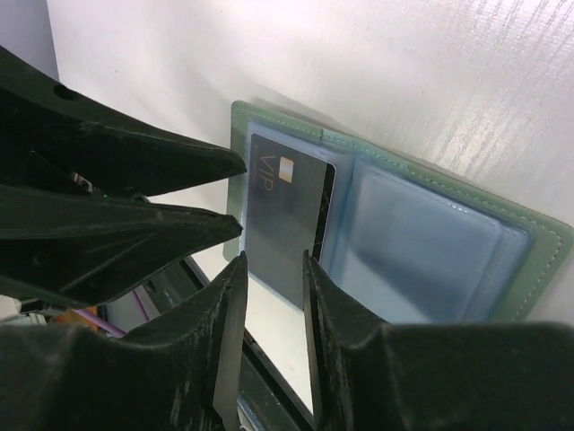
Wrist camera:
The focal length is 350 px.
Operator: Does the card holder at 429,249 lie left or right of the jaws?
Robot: right
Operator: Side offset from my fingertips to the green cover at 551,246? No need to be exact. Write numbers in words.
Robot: right nine centimetres
